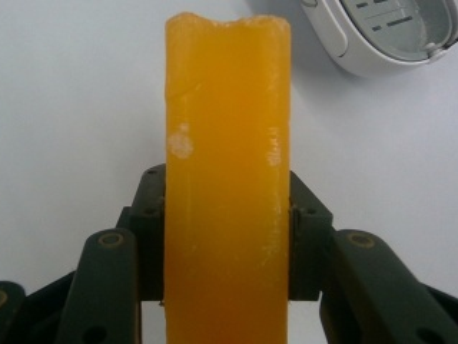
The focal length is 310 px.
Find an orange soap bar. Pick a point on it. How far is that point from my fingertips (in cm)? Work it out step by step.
Where the fingertips would meet: pixel (214, 190), depth ≈ 11.2 cm
Orange soap bar: pixel (229, 58), depth ≈ 7.5 cm
Forward = object depth - fingertip depth = 7.5 - 11.2 = -3.7 cm
Right of the fingertips ≈ 0.1 cm
Down from the fingertips ≈ -3.4 cm
Distance = √(forward² + right² + down²) = √((-3.7)² + 0.1² + (-3.4)²) = 5.0 cm
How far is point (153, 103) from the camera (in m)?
0.208
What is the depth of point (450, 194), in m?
0.208
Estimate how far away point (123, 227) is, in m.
0.083
